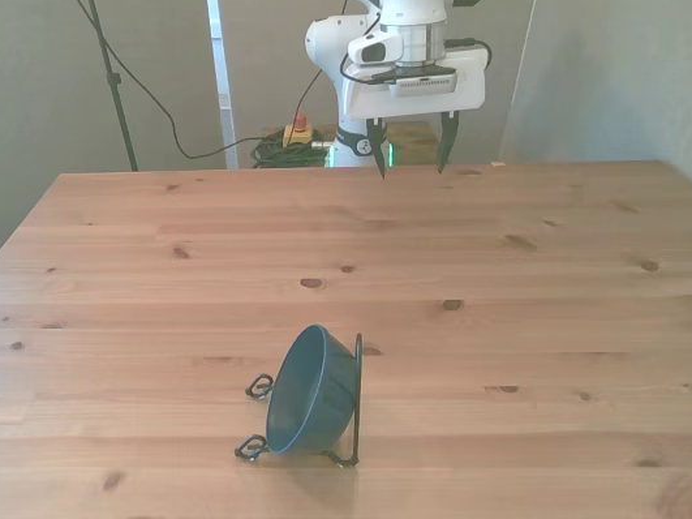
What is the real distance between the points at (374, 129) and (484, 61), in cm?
16.9
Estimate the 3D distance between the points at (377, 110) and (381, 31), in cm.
10.4
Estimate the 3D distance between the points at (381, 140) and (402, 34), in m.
0.15
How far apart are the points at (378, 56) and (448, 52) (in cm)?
10.4
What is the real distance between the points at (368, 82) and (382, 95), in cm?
2.7
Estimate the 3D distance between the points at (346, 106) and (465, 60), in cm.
16.9
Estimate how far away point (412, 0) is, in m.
0.63
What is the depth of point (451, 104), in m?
0.71
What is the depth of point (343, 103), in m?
0.72
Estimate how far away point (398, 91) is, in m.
0.70
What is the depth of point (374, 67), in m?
0.68
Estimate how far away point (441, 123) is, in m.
0.74
